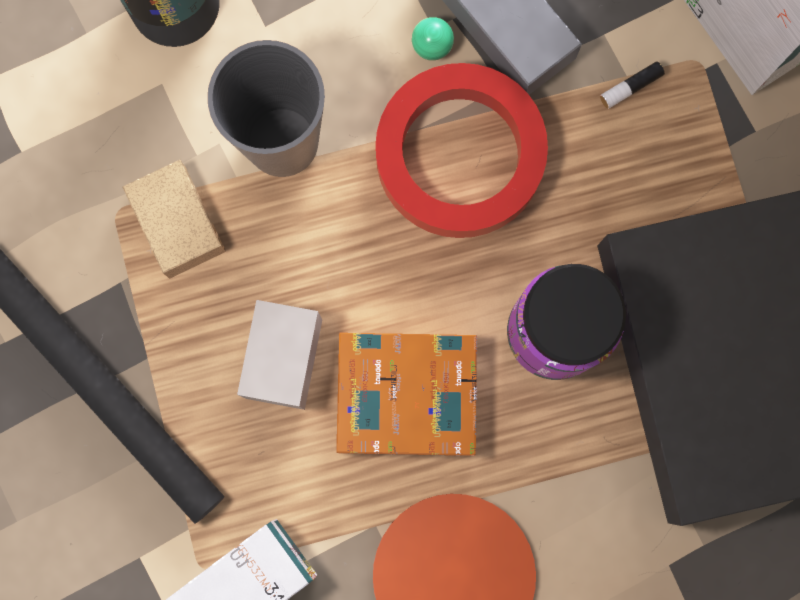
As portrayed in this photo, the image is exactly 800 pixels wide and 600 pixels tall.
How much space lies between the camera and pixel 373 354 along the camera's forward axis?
0.79 meters

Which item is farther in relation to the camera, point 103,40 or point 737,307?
point 103,40

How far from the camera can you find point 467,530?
79.7 centimetres

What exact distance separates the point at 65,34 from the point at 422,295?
294 millimetres

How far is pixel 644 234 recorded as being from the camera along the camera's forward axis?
0.78 m

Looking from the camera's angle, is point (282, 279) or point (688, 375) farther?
point (282, 279)

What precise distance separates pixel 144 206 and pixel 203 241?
4.4 cm

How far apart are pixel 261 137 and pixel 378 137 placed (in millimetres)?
80

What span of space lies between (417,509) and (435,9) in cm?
32.9

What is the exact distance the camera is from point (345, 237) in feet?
2.71

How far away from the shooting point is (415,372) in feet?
2.58

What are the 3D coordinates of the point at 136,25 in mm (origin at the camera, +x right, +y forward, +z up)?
(-172, 830, 179)

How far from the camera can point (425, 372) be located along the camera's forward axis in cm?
78.7

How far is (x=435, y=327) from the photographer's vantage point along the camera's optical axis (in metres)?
0.82

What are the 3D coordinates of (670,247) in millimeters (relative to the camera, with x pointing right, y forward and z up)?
(166, 782, 32)

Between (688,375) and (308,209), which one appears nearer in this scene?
(688,375)

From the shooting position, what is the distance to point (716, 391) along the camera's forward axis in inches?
30.34
